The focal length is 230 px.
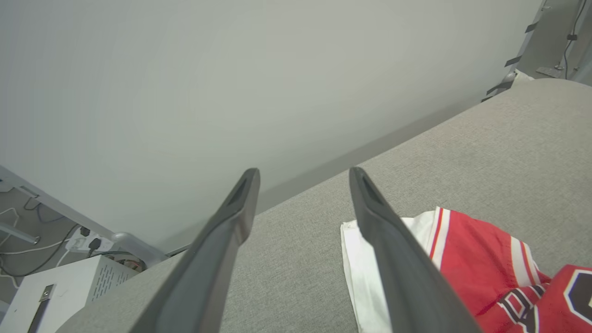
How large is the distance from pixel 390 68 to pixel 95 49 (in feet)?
1.684

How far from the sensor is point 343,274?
0.264m

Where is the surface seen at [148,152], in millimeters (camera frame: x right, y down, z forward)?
(-276, -12, 418)

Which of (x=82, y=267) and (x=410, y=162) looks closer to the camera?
(x=410, y=162)

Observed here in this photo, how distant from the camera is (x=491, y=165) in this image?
328mm

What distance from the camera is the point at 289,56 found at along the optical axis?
0.389 m

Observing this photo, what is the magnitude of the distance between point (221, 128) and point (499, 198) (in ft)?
1.486

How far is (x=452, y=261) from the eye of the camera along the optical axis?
23.9 centimetres

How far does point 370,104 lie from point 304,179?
259 millimetres

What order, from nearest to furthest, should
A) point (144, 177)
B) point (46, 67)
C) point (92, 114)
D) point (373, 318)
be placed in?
point (373, 318) → point (46, 67) → point (92, 114) → point (144, 177)

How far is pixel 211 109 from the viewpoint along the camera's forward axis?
40.6 centimetres

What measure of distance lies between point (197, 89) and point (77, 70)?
0.520 ft

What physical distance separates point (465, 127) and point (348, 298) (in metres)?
0.368

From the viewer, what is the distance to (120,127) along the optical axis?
37.0 cm

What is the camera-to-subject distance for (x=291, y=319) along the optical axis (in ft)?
0.795

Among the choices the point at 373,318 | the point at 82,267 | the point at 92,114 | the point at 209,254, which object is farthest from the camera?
the point at 82,267

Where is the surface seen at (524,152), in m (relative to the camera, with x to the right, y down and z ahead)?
(0.352, -0.011, 0.332)

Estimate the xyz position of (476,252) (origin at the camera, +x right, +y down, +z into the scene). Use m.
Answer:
(0.198, 0.102, 0.239)

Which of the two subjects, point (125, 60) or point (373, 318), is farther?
point (125, 60)

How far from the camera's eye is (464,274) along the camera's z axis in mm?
226

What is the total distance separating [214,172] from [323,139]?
0.268 m

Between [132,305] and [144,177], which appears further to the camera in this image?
[144,177]

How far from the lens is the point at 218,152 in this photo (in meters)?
0.471
